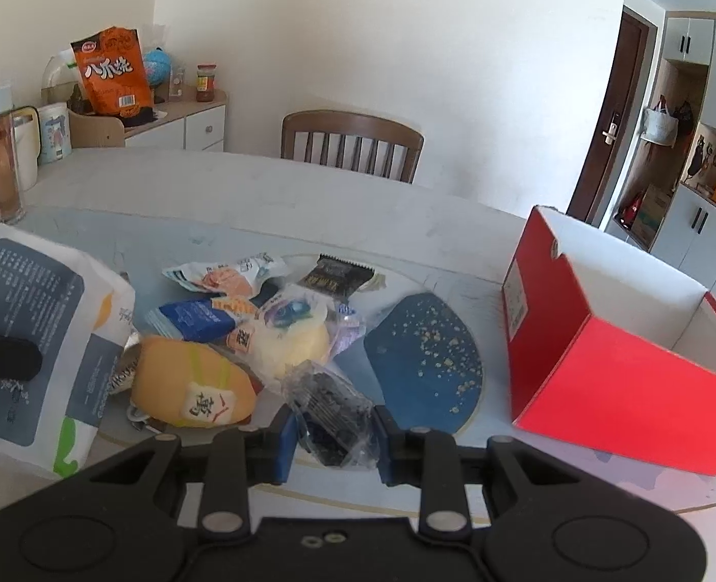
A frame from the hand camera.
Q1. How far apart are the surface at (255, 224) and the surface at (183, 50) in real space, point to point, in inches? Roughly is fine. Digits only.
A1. 46

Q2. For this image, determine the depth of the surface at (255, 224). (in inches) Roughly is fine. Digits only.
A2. 18

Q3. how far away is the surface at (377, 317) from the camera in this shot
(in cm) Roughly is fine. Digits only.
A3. 34

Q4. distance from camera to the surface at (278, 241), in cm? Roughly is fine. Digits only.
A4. 43

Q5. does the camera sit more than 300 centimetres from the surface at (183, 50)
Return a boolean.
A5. false

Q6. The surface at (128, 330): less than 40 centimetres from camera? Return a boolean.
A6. true

